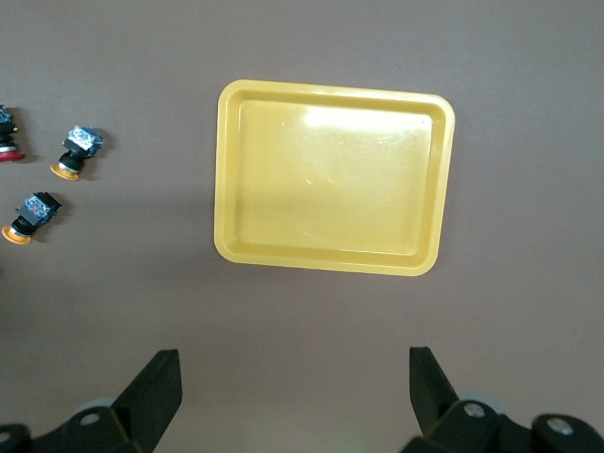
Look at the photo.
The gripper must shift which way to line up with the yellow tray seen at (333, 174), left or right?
right
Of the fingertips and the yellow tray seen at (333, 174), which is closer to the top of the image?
the yellow tray seen at (333, 174)
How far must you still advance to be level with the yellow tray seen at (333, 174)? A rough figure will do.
17 in
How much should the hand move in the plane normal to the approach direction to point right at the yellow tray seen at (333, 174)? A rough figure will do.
right 1 in and up 3 in
